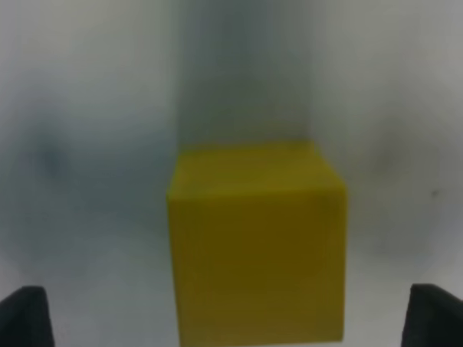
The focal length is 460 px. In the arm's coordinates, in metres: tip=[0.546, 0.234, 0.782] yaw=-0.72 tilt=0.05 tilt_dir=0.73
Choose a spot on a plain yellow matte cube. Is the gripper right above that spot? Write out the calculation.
Plain yellow matte cube: pixel (256, 245)
Going straight down, the gripper lands at: (234, 299)
Gap right in the image ~ 0.005 m
Gap up in the image ~ 0.022 m
Image right, in the arm's axes = (cos(yaw), sin(yaw)) = (cos(-0.72), sin(-0.72)) = (0.752, -0.659)
Image up, in the arm's axes = (-sin(yaw), cos(yaw)) = (0.659, 0.752)
Move = gap right * image right + gap up * image up = 0.005 * (0.752, -0.659) + 0.022 * (0.659, 0.752) = (0.018, 0.013) m
Target = tip + move = (0.546, 0.234) + (0.018, 0.013) = (0.564, 0.247) m
Length of the move = sqrt(0.018**2 + 0.013**2) = 0.022 m
Lined up (within 0.02 m)? 0.022 >= 0.02, so no
